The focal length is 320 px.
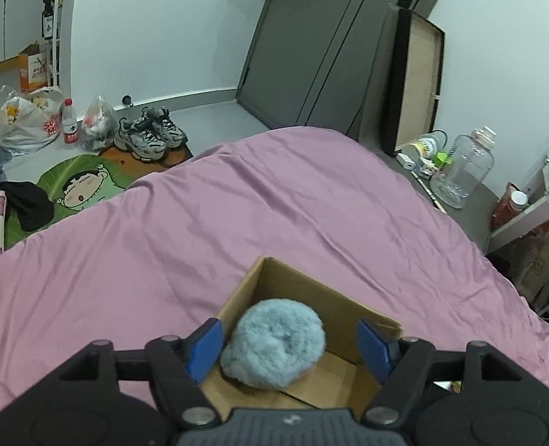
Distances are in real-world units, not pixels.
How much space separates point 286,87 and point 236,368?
4.482ft

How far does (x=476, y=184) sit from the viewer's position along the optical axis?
0.654m

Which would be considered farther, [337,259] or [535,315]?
[535,315]

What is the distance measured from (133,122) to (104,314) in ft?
3.282

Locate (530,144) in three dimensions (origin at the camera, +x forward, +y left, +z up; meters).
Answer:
(0.732, -0.806, 0.273)

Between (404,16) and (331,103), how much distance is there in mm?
654

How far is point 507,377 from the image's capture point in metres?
0.064

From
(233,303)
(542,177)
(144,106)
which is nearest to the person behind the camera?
(233,303)

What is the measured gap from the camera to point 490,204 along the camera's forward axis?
0.801 meters

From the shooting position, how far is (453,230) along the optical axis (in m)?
0.550

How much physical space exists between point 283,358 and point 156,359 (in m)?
0.184

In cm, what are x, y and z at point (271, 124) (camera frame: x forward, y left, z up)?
(150.8, 1.9, 48.7)

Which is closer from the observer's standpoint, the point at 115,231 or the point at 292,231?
the point at 115,231

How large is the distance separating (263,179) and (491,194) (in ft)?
2.657

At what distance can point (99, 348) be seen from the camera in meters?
0.083

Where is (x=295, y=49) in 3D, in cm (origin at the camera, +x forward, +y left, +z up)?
(125.6, -8.5, 78.4)

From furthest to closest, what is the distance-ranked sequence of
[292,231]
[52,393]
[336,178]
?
[336,178] > [292,231] > [52,393]

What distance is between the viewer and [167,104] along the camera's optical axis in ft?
4.346

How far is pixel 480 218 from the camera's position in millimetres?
718

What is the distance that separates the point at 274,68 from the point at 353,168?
1.035 meters

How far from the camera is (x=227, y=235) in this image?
400 mm

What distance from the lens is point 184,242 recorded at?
0.373 m

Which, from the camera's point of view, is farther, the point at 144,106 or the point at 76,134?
the point at 144,106
